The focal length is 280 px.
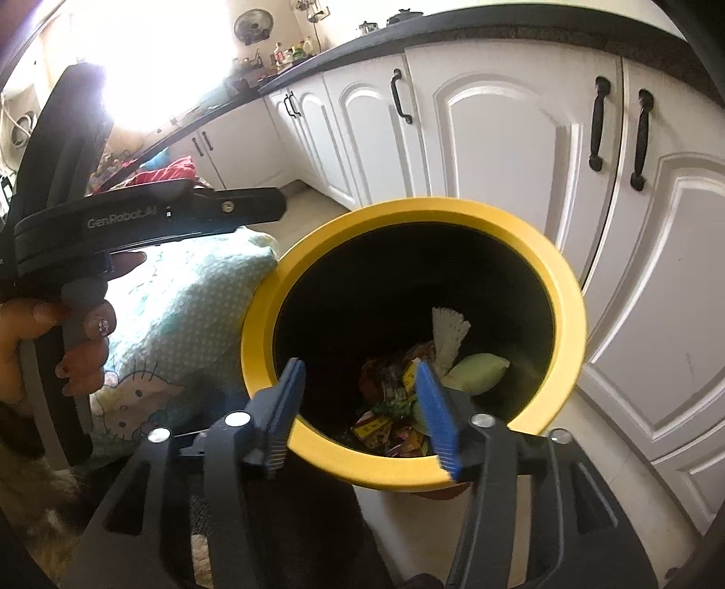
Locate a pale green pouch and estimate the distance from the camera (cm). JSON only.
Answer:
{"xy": [476, 371], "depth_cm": 29.1}

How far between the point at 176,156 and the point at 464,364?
1615 mm

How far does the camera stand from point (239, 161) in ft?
4.407

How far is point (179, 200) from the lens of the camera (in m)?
0.075

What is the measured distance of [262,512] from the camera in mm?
151

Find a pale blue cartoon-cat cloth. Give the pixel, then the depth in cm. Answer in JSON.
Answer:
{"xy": [181, 308], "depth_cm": 19.0}

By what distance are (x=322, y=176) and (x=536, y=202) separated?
1048 millimetres

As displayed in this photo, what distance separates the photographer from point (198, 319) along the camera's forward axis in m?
0.193

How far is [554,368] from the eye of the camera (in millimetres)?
133

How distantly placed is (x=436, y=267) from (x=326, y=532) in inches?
11.58

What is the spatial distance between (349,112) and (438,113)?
35.5cm

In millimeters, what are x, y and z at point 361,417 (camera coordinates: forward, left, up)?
(327, -2, -151)

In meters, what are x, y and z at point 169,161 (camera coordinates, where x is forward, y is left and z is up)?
(1.075, 1.004, 0.716)

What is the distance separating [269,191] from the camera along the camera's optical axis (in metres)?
0.130

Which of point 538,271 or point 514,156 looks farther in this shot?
point 514,156

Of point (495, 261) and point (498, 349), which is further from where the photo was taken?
point (498, 349)

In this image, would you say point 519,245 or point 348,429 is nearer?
point 519,245

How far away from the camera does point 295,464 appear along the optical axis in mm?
201

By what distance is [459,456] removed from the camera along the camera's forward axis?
67 mm
